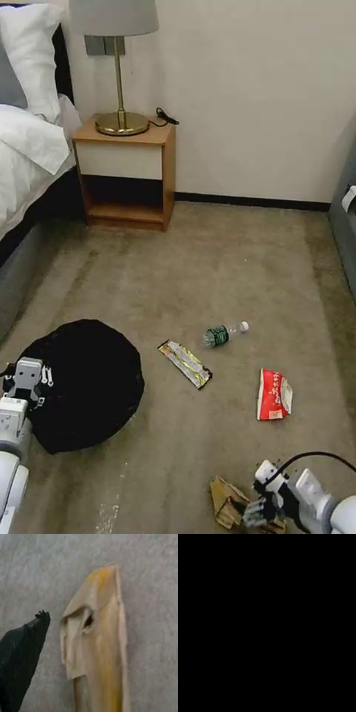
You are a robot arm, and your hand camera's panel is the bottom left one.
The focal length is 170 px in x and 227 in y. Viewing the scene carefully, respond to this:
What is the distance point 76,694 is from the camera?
0.183m

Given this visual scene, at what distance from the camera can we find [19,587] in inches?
8.66

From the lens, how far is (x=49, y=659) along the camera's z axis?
0.202 metres

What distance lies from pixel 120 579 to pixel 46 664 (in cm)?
12.2

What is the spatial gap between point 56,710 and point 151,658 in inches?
4.70

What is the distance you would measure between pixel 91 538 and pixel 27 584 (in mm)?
95

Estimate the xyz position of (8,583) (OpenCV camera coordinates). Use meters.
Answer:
(-0.104, -0.039, 0.222)

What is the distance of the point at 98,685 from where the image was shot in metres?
0.156

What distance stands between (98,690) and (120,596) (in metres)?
0.078

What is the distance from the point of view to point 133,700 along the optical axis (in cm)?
18.8

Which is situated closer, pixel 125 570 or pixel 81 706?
pixel 81 706

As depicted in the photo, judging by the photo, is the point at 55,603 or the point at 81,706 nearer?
the point at 81,706

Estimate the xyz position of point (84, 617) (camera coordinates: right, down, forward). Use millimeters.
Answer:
(-3, -4, 161)

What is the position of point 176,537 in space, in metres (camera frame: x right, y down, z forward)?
(0.120, -0.088, 0.214)

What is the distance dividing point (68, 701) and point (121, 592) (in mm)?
118

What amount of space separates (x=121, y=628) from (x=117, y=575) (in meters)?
0.048

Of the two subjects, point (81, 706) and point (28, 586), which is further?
point (28, 586)

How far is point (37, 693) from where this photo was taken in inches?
7.77

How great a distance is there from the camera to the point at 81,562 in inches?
8.61

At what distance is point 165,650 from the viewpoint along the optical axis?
193 mm

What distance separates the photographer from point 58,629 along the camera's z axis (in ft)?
0.678
